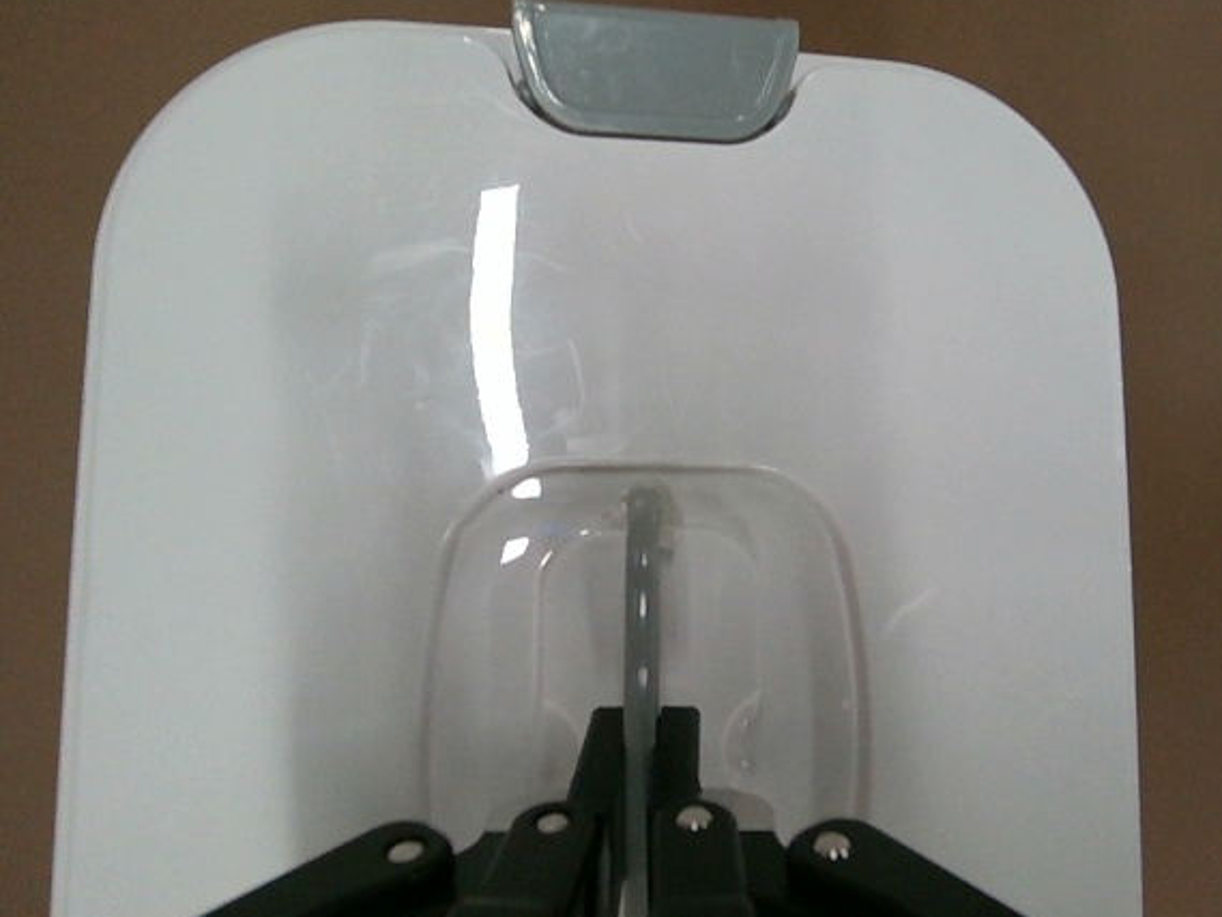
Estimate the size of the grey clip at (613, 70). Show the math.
True size ≈ 6.1 cm
Edge pixels: (519, 62), (789, 85)
Size in pixels = √((789 - 519)² + (85 - 62)²) = 271 px
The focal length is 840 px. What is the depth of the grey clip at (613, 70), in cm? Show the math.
Distance from the camera = focal length × true size / size in pixels = 840 × 6.1 / 271 = 18.9 cm
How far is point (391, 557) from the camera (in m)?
0.179
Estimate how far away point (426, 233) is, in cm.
18.3
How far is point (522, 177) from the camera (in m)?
0.187
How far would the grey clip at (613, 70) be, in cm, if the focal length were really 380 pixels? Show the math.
Distance from the camera = focal length × true size / size in pixels = 380 × 6.1 / 271 = 8.6 cm
